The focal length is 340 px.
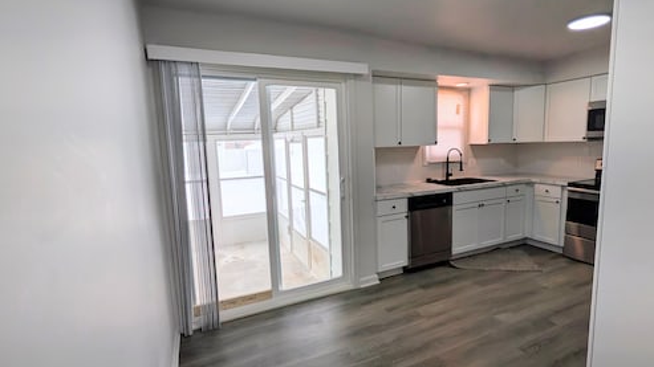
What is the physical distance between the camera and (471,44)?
137 inches

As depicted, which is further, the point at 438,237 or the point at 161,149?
the point at 438,237

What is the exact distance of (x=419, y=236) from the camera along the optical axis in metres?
3.74

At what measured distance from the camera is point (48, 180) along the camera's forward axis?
0.63 meters

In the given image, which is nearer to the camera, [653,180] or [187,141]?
[653,180]

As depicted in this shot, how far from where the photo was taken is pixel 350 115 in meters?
3.19

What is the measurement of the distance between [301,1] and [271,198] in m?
1.55

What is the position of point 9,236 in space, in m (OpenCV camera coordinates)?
(-0.42, 0.07, 0.49)

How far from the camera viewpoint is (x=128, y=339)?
1086mm

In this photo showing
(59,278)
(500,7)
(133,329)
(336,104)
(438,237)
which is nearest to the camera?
(59,278)

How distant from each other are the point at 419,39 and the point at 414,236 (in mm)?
2061

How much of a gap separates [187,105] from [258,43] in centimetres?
75

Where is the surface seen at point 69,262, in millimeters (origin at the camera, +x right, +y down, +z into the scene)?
(-485, 151, 681)

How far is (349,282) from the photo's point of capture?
3394 millimetres

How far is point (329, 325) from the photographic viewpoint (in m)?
2.76

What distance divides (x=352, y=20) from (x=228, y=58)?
1047mm

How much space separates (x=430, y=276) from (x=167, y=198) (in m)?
2.70

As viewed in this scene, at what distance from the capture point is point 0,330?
1.43ft

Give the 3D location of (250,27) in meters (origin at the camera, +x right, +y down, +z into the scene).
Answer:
(-0.60, -1.24, 2.74)

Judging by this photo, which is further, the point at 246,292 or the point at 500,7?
the point at 246,292

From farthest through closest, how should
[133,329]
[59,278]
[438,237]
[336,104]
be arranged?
1. [438,237]
2. [336,104]
3. [133,329]
4. [59,278]

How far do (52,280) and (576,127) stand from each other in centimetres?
494

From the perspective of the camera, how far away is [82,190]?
32.0 inches
